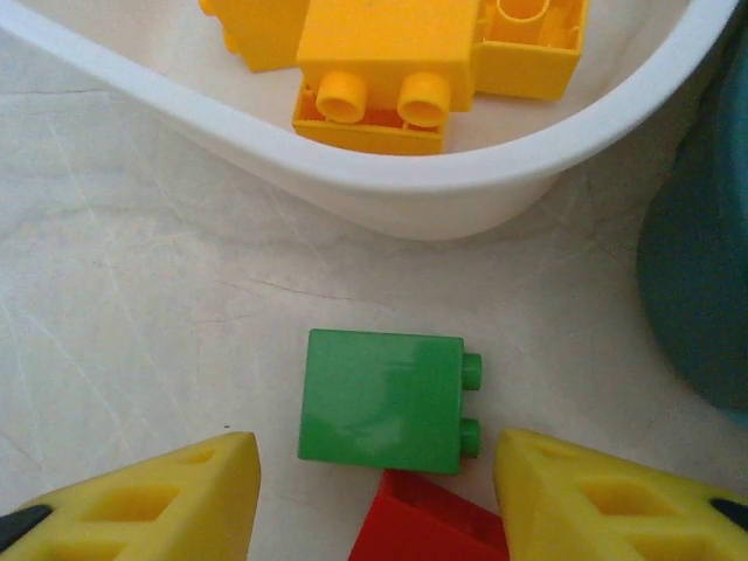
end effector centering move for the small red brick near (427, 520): right 1.1 centimetres, down 1.6 centimetres
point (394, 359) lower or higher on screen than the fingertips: higher
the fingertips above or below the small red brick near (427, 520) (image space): above
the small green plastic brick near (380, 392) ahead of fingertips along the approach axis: 1.9 centimetres
